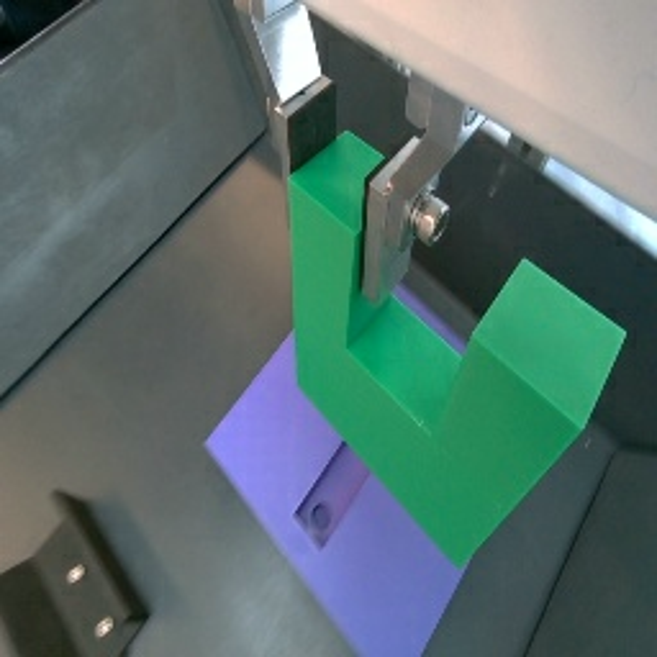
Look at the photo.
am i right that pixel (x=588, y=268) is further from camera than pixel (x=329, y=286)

Yep.

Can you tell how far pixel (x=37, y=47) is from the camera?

45.6 centimetres.

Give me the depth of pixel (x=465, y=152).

39.8 centimetres.

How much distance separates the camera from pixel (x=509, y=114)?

6.9 centimetres.

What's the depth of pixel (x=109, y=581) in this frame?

34.8 centimetres.

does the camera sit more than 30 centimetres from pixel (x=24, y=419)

Yep.

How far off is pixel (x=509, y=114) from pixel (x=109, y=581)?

40.5 centimetres.

